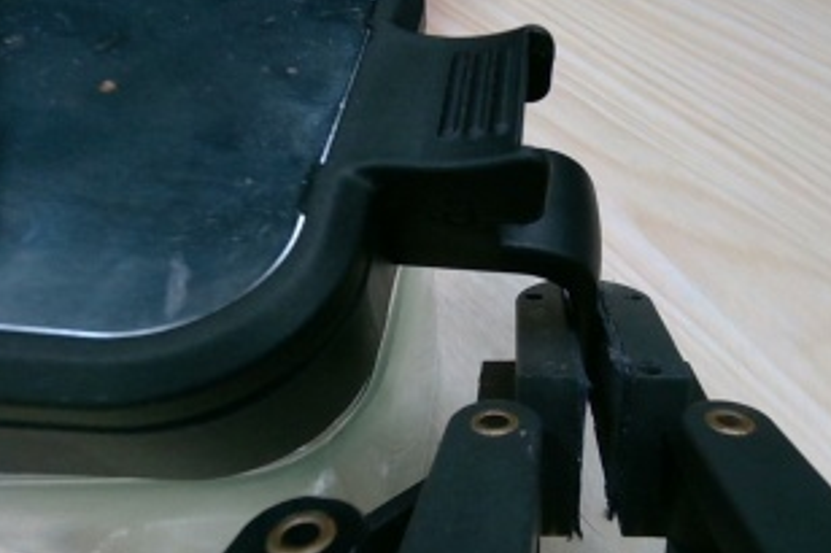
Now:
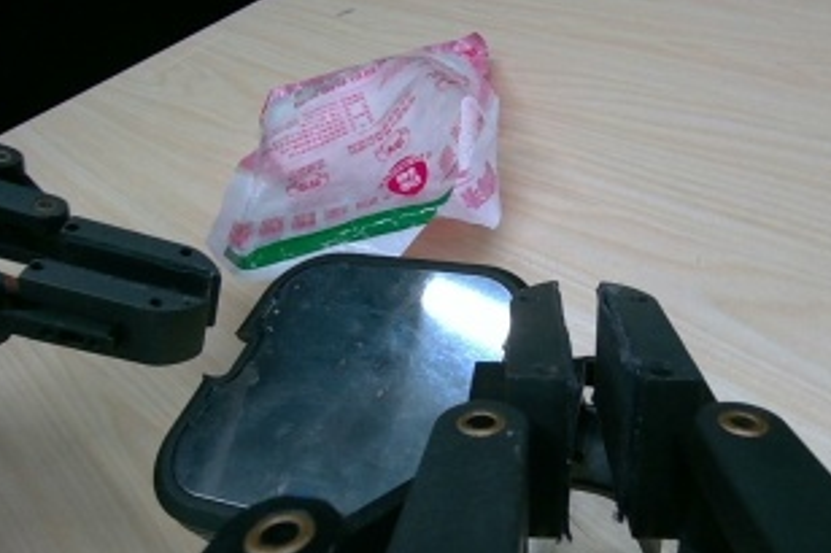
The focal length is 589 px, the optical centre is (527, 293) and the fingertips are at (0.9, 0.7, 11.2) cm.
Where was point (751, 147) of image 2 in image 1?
[746, 53]
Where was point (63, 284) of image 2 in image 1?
out of view
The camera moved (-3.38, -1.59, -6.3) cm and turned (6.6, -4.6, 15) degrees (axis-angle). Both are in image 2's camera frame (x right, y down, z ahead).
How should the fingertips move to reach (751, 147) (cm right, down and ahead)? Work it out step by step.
Match in image 1: (746, 53)
Lens distortion: small
Without the rotation = (746, 53) rotated by (-6.6, 4.6, -15) degrees = (729, 70)
Parallax in y = 70 − 147 = -77 px
Pixels from centre = 70 − 293 = -223 px
Depth = (focal length × move down − pixels from centre × move ahead) ÷ parallax = (589 × (-1.59) − (-223) × (-6.3)) ÷ (-77) = (-936.51 − 1404.9) ÷ (-77) = -2341.41 ÷ (-77) = 30.4 cm
Right of the camera = (x − centre x) × depth ÷ focal length = (751 − 527) × 30.4 ÷ 589 = 11.6 cm
Down from the camera = (y − centre y) × depth ÷ focal length = (147 − 293) × 30.4 ÷ 589 = -7.5 cm
Offset = (right, down, depth) − fingertips = (11.6, -7.5, 30.4) − (0.9, 0.7, 11.2) = (10.7, -8.2, 19.2) cm
Between the fingers? no
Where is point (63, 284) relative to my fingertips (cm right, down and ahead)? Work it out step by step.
Match in image 1: out of view, so can't triangulate
Depth ≈ 14.1 cm
Right of the camera ≈ -11.3 cm
Down from the camera ≈ -0.2 cm
Offset = (right, down, depth) − fingertips = (-11.3, -0.2, 14.1) − (0.9, 0.7, 11.2) = (-12.2, -0.9, 2.9) cm
Between the fingers? no
